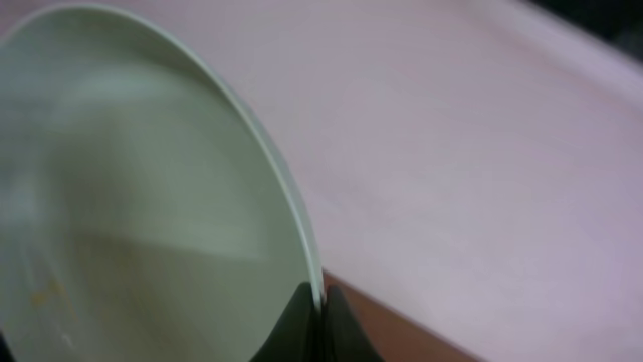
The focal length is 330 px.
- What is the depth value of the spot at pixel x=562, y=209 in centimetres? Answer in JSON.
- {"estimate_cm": 35.7}
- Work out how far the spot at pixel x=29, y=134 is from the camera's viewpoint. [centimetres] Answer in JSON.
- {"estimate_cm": 12.1}
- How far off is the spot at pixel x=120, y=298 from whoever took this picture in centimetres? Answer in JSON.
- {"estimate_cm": 13.1}
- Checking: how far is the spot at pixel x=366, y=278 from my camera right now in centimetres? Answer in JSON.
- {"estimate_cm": 46.7}
